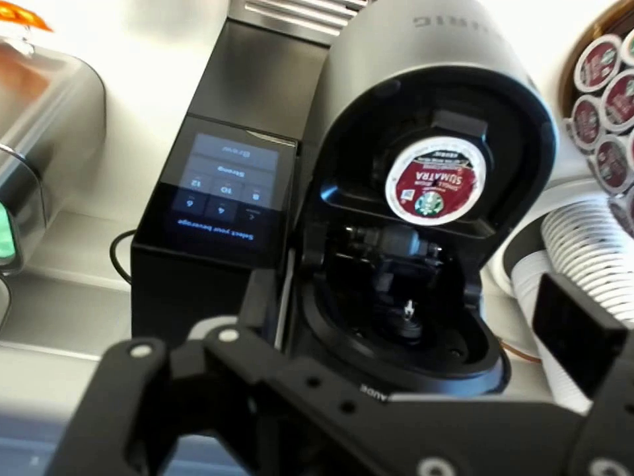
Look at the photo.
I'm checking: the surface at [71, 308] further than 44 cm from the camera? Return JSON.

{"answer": true}

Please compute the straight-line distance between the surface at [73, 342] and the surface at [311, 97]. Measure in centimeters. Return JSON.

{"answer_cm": 40.2}

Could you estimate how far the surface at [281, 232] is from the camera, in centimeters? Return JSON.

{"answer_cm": 28.1}

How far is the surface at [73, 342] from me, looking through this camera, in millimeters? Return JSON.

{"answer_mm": 561}

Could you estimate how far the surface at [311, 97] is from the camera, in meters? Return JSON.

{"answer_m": 0.391}

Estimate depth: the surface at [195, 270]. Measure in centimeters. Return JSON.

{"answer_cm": 26.0}

